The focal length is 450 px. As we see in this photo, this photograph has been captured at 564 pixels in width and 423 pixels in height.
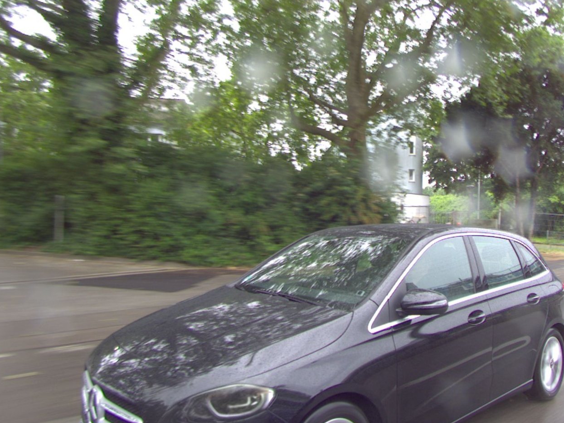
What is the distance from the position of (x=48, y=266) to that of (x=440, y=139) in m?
18.1

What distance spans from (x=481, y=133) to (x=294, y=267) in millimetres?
20321

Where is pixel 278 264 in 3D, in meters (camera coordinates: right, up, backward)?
(-0.02, -0.45, -3.97)

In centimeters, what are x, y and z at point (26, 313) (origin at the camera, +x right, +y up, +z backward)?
(-372, -144, -685)

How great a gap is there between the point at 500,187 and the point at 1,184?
23.8 m

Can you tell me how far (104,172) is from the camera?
14.3 m

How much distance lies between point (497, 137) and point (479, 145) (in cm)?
347

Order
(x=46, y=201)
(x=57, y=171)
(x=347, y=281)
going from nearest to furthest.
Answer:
(x=347, y=281)
(x=57, y=171)
(x=46, y=201)

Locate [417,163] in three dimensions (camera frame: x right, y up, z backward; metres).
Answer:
(14.92, 5.04, -48.33)

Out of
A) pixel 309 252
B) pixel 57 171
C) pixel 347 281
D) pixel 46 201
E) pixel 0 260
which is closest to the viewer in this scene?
pixel 309 252

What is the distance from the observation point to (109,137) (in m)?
15.7

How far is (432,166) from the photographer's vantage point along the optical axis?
150ft

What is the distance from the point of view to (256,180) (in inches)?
646

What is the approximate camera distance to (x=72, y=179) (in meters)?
14.3

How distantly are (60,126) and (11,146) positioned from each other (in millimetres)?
10033

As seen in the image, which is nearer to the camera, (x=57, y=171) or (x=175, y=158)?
(x=57, y=171)

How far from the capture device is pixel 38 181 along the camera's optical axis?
1751 cm

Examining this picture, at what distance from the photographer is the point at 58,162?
14427mm

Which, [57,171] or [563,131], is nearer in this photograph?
[57,171]

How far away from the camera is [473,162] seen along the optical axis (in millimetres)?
24676

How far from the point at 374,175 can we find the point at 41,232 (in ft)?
37.5

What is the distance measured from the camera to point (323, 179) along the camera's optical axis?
1688 centimetres

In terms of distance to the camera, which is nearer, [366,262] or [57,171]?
[366,262]
